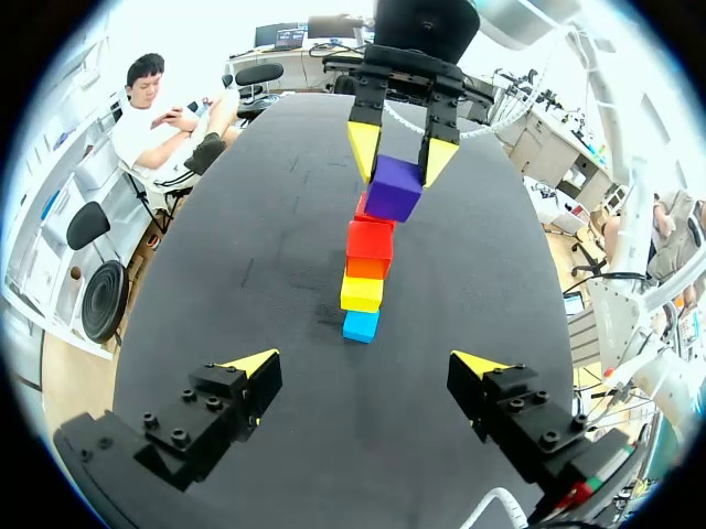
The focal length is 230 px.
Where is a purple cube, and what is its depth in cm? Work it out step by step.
Pixel: (395, 186)
Endpoints: (370, 183), (418, 197)
Size in the image = √((418 - 370)² + (197 - 183)²) = 50 px
True size ≈ 3.1 cm
Depth = focal length × true size / size in the image = 230 × 3.1 / 50 = 14.3 cm
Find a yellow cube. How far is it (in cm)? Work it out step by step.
Pixel: (361, 292)
Endpoints: (341, 291), (382, 297)
Size in the image = √((382 - 341)² + (297 - 291)²) = 41 px
True size ≈ 3.1 cm
Depth = focal length × true size / size in the image = 230 × 3.1 / 41 = 17.4 cm
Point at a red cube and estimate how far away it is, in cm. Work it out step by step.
Pixel: (368, 248)
Endpoints: (368, 278), (370, 222)
Size in the image = √((370 - 368)² + (278 - 222)²) = 56 px
True size ≈ 4.1 cm
Depth = focal length × true size / size in the image = 230 × 4.1 / 56 = 16.8 cm
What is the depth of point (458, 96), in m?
0.13
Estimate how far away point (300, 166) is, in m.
0.37
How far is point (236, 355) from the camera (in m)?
0.22
